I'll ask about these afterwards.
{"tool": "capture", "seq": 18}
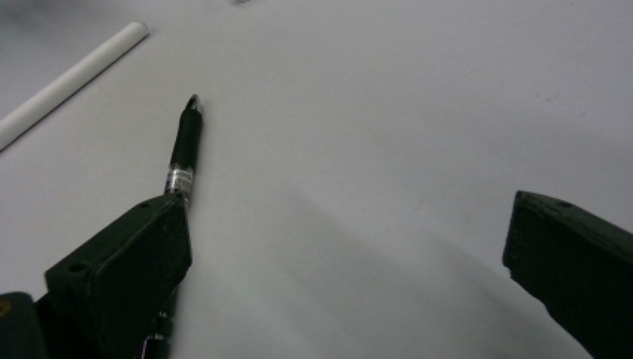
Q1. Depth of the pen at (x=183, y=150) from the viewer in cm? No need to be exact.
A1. Approximately 16cm

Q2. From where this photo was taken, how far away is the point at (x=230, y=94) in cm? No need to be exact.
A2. Approximately 19cm

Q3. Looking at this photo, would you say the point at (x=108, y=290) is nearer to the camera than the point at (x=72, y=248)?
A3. Yes

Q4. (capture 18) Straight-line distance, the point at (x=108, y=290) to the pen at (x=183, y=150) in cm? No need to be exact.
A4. Approximately 11cm

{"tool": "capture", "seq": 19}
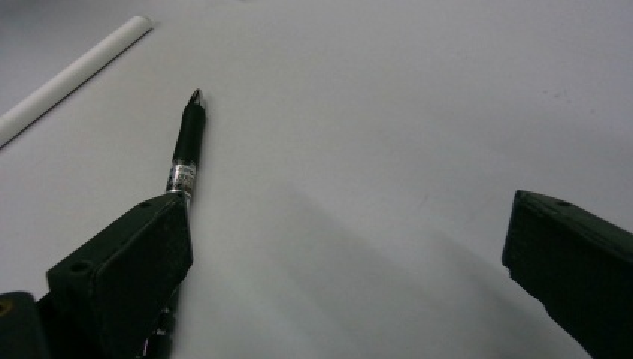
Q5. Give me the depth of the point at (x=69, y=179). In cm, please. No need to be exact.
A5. Approximately 18cm

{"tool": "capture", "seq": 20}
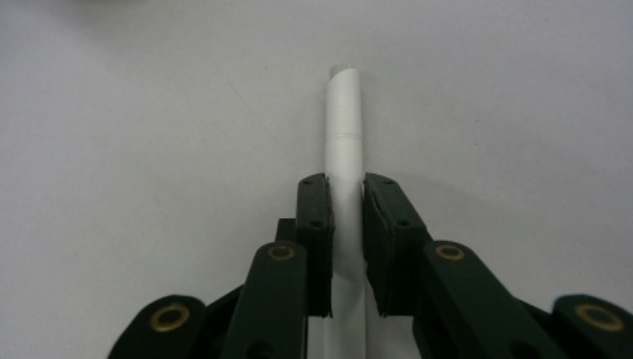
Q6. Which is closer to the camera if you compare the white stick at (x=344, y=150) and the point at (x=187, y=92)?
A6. The white stick at (x=344, y=150)

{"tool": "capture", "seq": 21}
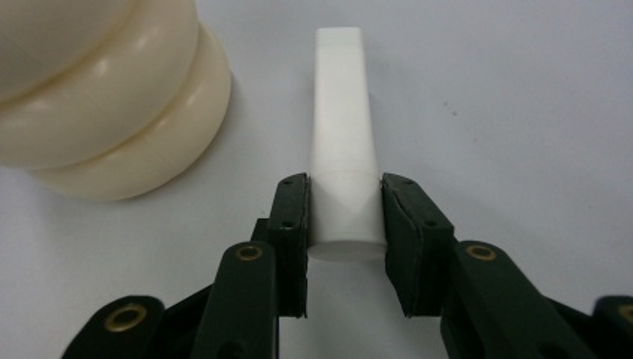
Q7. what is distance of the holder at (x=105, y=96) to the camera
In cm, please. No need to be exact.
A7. Approximately 10cm

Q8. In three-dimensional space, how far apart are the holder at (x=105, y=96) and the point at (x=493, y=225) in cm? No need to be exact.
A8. Approximately 14cm

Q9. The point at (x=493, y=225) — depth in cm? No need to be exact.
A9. Approximately 12cm

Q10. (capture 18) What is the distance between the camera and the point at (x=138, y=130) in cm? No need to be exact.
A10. Approximately 19cm

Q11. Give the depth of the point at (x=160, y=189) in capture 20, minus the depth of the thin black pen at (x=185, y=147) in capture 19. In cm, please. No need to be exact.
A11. -4cm

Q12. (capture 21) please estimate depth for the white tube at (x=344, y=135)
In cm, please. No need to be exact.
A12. Approximately 10cm

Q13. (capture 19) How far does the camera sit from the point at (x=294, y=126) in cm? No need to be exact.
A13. Approximately 17cm

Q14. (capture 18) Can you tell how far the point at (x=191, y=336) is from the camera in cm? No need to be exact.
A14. Approximately 12cm

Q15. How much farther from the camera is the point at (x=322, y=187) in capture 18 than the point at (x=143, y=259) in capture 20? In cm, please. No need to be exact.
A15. 3cm

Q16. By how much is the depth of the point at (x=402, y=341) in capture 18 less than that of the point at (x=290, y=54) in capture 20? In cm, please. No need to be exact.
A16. 3cm

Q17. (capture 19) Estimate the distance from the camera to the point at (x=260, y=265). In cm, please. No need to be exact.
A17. Approximately 13cm

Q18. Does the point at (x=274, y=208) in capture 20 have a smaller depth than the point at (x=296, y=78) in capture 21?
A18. Yes

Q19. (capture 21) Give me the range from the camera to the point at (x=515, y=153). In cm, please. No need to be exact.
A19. Approximately 13cm

